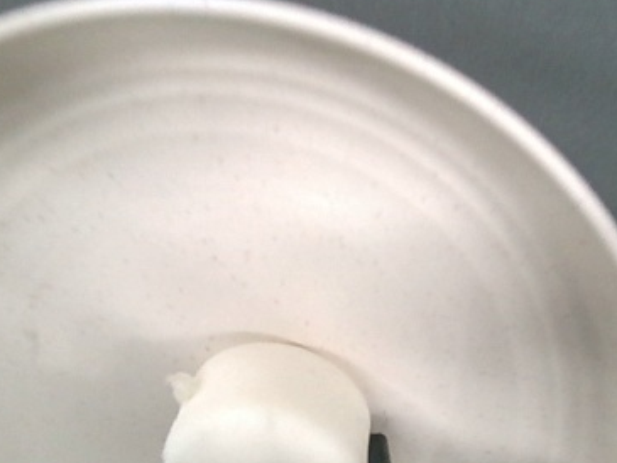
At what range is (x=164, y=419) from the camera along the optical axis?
0.167m

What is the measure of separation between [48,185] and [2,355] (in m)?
0.048

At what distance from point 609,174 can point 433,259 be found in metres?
0.043

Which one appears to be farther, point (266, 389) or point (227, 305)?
point (227, 305)

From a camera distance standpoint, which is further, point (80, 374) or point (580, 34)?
point (80, 374)

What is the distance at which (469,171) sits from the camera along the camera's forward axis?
0.449ft

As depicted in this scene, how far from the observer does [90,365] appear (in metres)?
0.162

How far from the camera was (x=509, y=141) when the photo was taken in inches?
5.07

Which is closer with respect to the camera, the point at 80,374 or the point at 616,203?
the point at 616,203

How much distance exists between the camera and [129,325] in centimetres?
15.8

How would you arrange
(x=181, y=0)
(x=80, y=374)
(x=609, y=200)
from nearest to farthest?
(x=181, y=0), (x=609, y=200), (x=80, y=374)

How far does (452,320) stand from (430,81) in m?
0.057

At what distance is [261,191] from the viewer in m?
0.147

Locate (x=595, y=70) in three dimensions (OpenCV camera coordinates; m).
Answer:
(0.060, -0.034, 0.135)

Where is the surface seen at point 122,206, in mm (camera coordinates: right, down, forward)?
(-42, -5, 151)

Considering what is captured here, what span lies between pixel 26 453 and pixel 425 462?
105mm

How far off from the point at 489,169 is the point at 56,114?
0.305ft

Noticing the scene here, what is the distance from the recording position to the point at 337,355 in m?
0.157

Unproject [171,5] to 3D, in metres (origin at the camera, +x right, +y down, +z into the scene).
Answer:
(-0.025, -0.041, 0.121)

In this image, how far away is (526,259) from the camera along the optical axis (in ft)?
0.465

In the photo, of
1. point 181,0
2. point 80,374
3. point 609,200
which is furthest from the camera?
point 80,374

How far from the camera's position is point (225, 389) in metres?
0.136

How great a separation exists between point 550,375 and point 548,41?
0.075 m
